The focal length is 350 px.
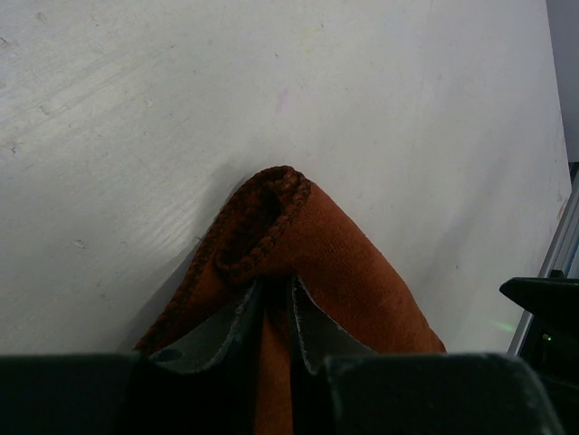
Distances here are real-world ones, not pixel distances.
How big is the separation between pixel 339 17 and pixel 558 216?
44.3cm

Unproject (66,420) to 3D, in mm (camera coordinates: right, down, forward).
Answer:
(-20, 17, 30)

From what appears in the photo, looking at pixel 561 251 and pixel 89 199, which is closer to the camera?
pixel 89 199

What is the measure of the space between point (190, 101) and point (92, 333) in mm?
90

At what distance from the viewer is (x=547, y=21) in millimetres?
386

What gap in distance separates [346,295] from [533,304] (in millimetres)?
121

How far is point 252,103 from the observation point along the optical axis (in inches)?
6.00

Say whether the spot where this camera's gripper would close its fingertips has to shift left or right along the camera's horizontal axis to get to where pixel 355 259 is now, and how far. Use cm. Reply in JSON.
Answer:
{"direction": "right", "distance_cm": 3.3}

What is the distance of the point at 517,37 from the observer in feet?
1.101

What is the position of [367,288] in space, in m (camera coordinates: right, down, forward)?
(0.032, 0.030, 0.154)

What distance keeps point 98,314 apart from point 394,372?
11.7cm

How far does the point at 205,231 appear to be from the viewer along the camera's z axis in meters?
0.143

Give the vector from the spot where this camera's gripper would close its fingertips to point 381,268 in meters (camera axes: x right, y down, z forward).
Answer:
(0.046, -0.003, 0.009)

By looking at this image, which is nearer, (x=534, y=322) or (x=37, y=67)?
(x=37, y=67)

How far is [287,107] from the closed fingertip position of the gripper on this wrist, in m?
0.079

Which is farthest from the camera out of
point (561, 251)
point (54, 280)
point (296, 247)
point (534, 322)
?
point (561, 251)

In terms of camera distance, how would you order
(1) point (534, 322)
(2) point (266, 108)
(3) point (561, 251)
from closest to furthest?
(2) point (266, 108) → (1) point (534, 322) → (3) point (561, 251)

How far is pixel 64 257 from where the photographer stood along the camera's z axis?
0.367ft

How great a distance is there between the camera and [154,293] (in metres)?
0.131

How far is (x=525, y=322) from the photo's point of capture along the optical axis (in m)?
0.398

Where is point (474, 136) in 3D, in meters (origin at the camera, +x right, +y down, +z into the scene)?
(0.148, -0.070, 0.290)

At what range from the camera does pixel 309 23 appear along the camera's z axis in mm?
170

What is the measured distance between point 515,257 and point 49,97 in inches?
16.26

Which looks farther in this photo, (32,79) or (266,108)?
(266,108)

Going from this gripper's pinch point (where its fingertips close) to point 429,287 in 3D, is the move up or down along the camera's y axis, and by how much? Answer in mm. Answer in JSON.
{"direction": "down", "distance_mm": 25}

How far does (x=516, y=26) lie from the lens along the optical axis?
331mm

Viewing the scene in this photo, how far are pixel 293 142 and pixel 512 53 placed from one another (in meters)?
0.289
